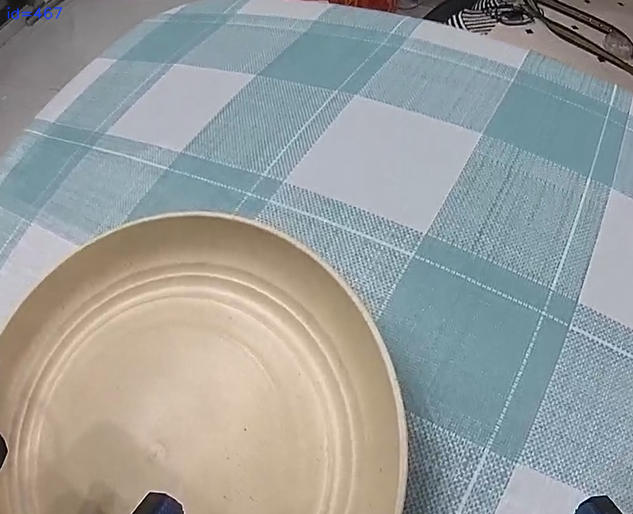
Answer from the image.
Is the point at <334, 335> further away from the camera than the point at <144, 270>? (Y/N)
N.
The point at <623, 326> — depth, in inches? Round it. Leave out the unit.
7
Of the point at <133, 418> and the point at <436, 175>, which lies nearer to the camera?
point at <133, 418>
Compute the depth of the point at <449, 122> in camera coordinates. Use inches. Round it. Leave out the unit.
10
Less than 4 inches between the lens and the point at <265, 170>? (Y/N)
N.
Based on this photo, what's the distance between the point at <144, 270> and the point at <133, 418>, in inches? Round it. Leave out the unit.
3
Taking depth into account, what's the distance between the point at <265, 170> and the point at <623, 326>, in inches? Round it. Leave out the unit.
7
